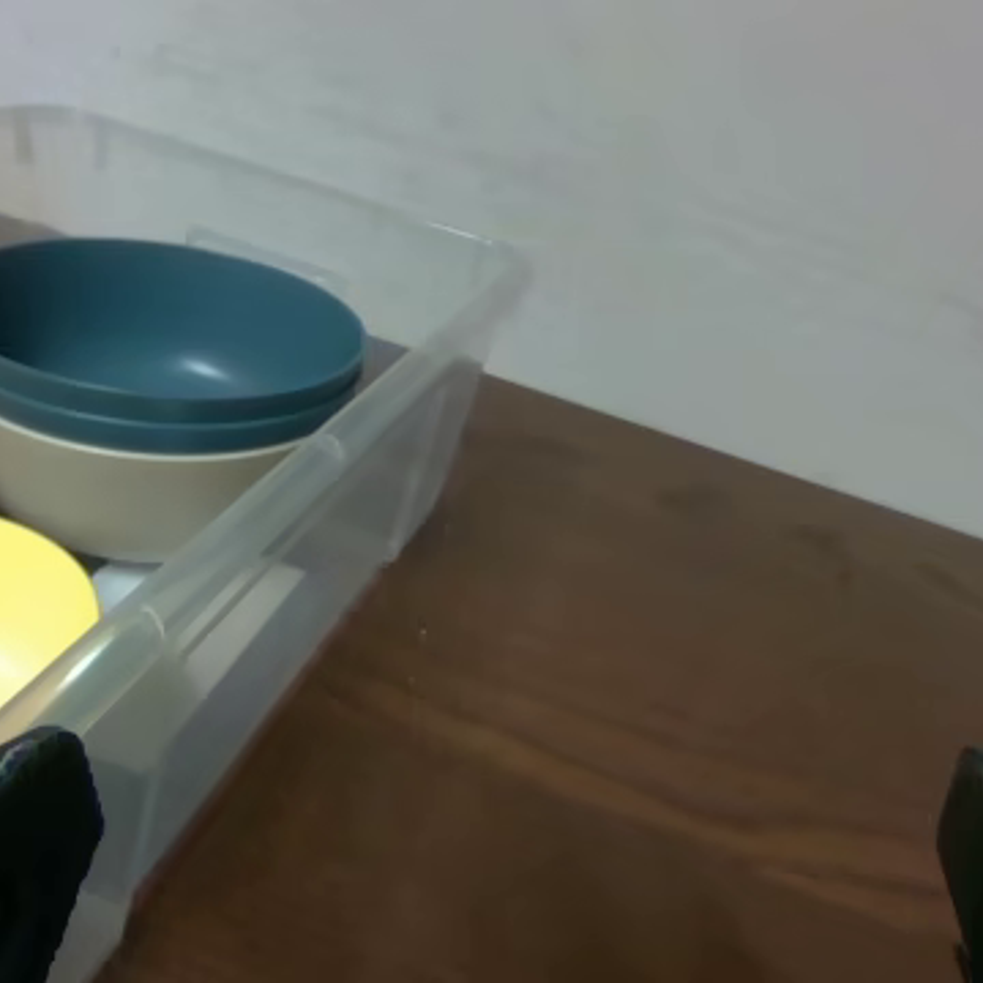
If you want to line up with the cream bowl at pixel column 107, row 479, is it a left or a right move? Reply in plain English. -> Confirmed: left.
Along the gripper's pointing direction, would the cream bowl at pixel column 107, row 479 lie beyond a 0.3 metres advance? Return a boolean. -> False
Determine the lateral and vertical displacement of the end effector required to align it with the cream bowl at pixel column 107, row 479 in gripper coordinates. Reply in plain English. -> Shift 0.142 metres to the left and 0.056 metres down.
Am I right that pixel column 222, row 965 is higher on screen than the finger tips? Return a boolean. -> False.
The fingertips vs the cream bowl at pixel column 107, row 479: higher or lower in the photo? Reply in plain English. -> In the photo, the fingertips appear lower than the cream bowl at pixel column 107, row 479.
